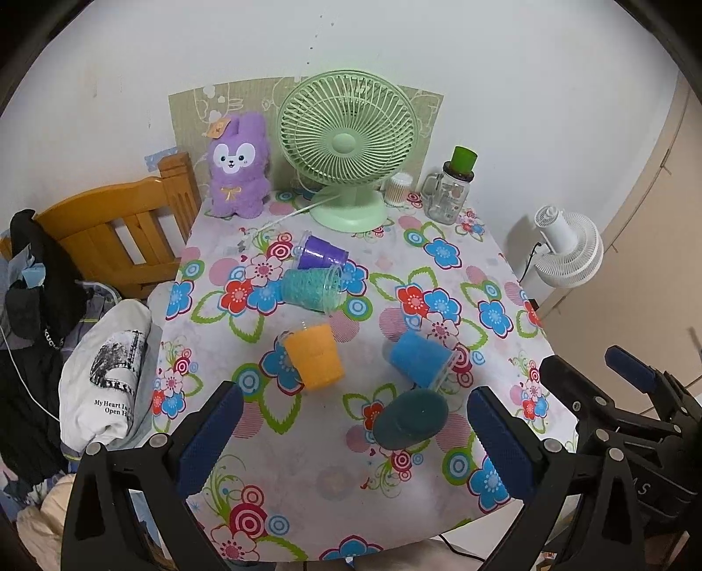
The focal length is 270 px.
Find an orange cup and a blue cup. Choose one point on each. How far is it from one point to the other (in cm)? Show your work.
Orange cup: at (314, 356), depth ≈ 31.6 cm
Blue cup: at (419, 358), depth ≈ 33.3 cm
Offset in the image plane ≈ 13.1 cm
Depth offset = 33.3 - 31.6 = 1.7 cm
Straight-line distance = sqrt(offset in the image plane^2 + depth offset^2) = sqrt(13.1^2 + 1.7^2) = 13.2 cm
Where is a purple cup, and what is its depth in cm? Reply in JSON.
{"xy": [323, 252], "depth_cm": 41.4}
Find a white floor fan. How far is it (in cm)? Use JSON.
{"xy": [568, 245], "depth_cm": 64.0}
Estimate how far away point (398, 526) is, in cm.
25.2
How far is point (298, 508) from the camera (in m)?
0.257
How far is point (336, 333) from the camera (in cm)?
40.2
